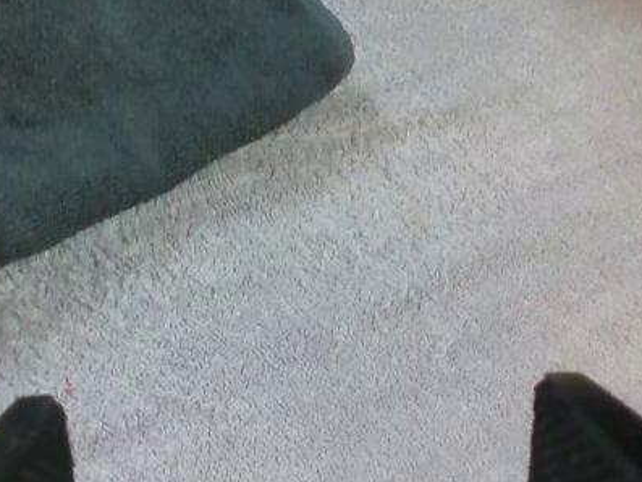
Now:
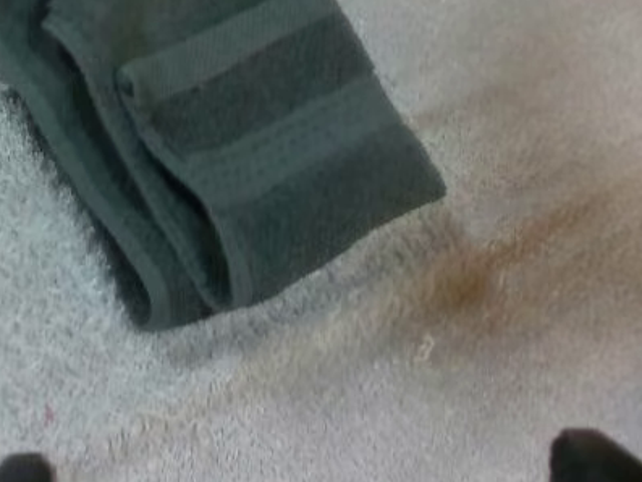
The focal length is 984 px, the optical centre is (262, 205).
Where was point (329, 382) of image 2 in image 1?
[346, 373]
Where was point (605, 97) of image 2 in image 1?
[632, 102]
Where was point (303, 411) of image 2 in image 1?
[319, 401]
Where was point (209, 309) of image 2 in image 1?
moved
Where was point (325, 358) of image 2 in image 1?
[343, 349]
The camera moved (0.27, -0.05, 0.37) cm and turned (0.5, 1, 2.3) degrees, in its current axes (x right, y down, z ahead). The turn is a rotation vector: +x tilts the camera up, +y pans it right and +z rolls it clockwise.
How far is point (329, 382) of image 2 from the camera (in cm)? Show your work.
Same point in image 1: (346, 373)
Lens distortion: small
Without the rotation = (346, 373) rotated by (-0.5, -1, -2.3) degrees = (336, 378)
Shift in x = 336 - 329 = 7 px, too small to triangulate
Depth ~ 37.3 cm
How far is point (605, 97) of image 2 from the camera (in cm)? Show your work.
Same point in image 1: (632, 102)
Lens distortion: small
Without the rotation = (632, 102) rotated by (-0.5, -1, -2.3) degrees = (608, 97)
Shift in x = 608 - 605 = 3 px, too small to triangulate
Depth ~ 52.9 cm
